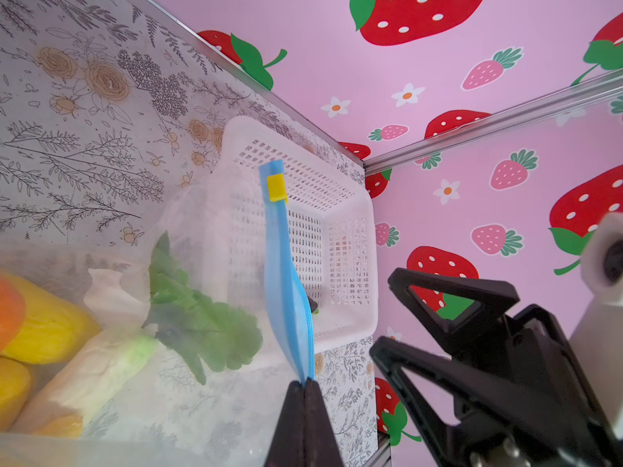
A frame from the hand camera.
the surface at column 142, row 174 vs the surface at column 305, row 383, which is further away the surface at column 142, row 174
the surface at column 268, row 394 vs the surface at column 502, row 55, which is further away the surface at column 502, row 55
the surface at column 358, row 413 vs the surface at column 305, row 73, which is further away the surface at column 358, row 413
Compute the depth of the surface at column 314, row 196 in camera coordinates. around 50.6 cm
